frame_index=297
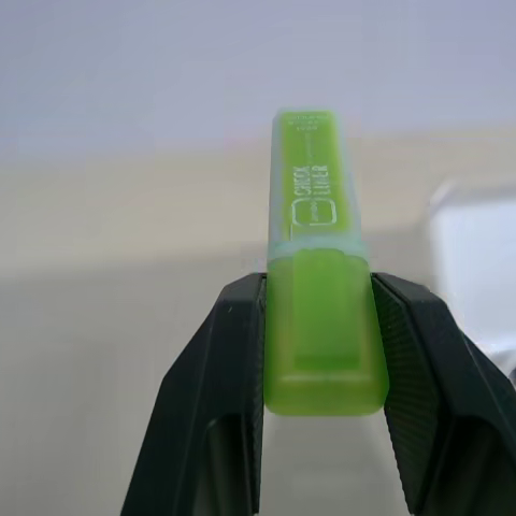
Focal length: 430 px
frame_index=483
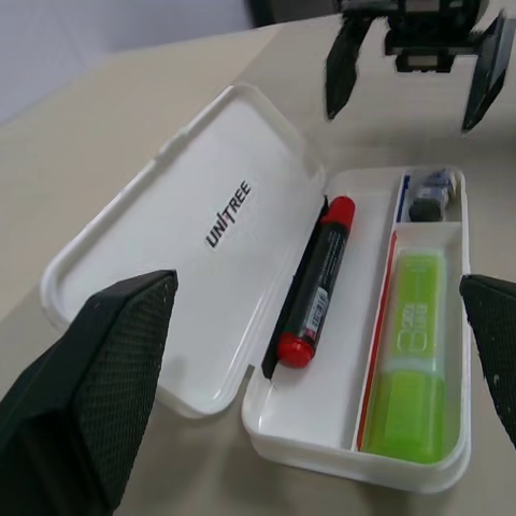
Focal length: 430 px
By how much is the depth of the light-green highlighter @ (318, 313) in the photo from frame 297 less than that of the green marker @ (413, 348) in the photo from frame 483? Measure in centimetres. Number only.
8.2
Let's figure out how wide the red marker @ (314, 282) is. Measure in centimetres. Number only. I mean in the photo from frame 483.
1.5
